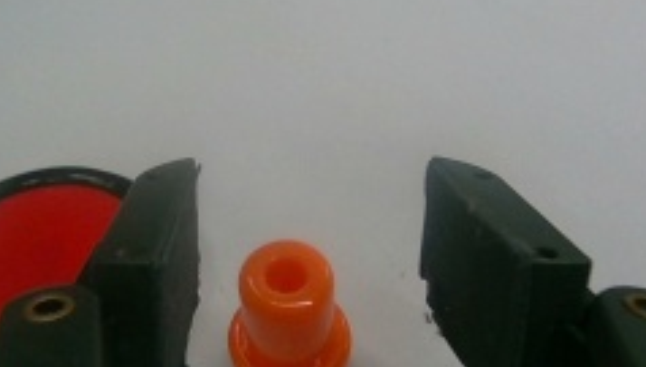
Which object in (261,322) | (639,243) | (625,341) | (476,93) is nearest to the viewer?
(625,341)

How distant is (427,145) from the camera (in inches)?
7.30

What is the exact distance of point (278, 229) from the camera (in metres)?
0.162

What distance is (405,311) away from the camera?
14.6cm

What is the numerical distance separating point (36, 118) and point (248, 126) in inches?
2.88

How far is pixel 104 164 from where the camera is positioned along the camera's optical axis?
6.99 inches

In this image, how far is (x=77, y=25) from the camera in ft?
0.752

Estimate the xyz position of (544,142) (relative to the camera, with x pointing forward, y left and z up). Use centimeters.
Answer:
(18.7, -6.6, 1.2)

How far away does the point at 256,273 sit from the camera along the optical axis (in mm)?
110

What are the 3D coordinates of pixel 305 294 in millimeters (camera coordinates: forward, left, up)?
(111, 4, -21)

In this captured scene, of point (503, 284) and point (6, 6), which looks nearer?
point (503, 284)

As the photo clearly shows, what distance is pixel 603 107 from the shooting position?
19.9 cm

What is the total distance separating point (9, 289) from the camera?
0.132 m

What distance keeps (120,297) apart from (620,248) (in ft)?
0.445

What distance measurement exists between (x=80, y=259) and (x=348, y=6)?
0.496 feet

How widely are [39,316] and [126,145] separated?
0.416 ft

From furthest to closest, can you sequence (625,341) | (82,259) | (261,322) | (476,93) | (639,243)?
(476,93) → (639,243) → (82,259) → (261,322) → (625,341)

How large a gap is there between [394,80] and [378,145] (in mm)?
33

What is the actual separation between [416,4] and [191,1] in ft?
0.303

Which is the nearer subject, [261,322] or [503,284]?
[503,284]

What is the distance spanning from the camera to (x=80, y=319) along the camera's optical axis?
0.063 metres

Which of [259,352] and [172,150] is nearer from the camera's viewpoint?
[259,352]

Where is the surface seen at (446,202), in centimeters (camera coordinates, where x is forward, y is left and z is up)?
(9.4, -1.9, -0.3)
